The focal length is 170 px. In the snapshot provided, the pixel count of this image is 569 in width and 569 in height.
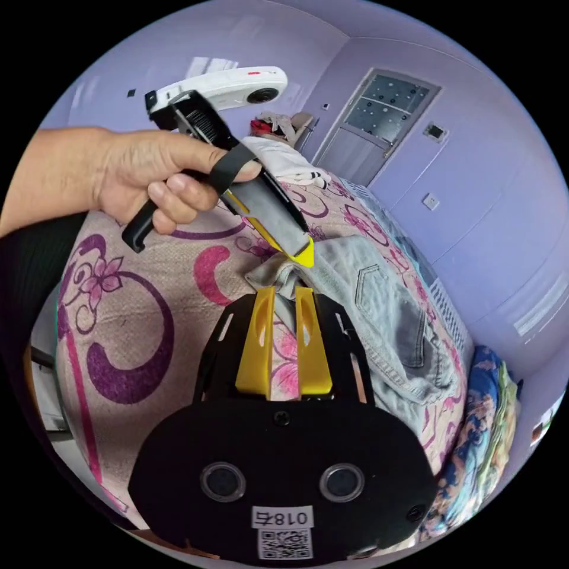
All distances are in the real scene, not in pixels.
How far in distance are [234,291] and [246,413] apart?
0.585 ft

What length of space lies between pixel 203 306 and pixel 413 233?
4.794 feet

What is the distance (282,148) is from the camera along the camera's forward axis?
1.810 ft

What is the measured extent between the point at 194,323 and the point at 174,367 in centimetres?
5.2

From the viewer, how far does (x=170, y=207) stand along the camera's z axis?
4.22 inches

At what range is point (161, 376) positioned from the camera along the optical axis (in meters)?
0.120

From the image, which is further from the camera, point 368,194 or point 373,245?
point 368,194

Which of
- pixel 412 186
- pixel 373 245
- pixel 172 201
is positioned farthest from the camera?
pixel 412 186

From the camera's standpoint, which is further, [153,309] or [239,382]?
[153,309]

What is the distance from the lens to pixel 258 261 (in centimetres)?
25.8

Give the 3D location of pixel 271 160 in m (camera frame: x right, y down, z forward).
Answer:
(-0.055, -0.438, 0.466)

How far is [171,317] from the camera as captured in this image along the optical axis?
0.506 feet

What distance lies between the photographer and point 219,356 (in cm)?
7.0

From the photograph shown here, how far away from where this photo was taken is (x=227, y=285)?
0.690 feet

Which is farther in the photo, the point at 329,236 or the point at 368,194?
the point at 368,194

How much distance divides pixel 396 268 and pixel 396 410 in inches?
18.36

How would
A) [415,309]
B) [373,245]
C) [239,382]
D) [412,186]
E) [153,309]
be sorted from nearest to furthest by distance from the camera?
1. [239,382]
2. [153,309]
3. [415,309]
4. [373,245]
5. [412,186]

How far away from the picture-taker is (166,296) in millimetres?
162

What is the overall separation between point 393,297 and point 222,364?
1.131 feet

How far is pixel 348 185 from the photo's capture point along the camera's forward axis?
94.8 centimetres

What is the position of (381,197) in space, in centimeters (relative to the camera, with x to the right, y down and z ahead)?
(82.5, -81.1, 119.4)

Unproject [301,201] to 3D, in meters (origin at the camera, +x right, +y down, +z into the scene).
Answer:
(0.045, -0.271, 0.467)

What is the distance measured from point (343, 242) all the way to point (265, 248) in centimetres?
15.7
